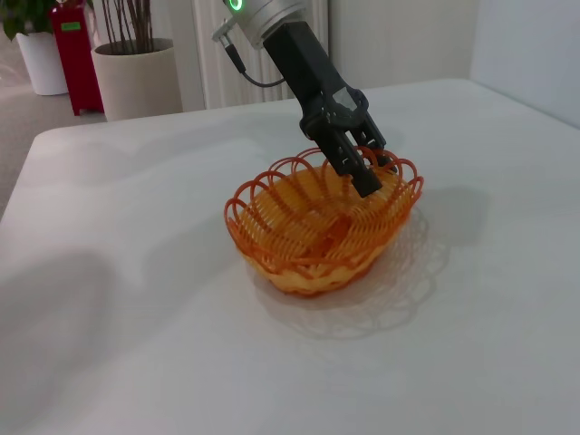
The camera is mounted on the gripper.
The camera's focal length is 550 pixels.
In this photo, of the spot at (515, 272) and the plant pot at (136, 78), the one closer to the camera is the spot at (515, 272).
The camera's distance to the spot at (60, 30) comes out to 276.4 cm.
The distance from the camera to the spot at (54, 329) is 34.9 cm.
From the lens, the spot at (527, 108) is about 66.7 cm away.
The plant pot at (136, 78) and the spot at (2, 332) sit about 181.2 cm from each other.
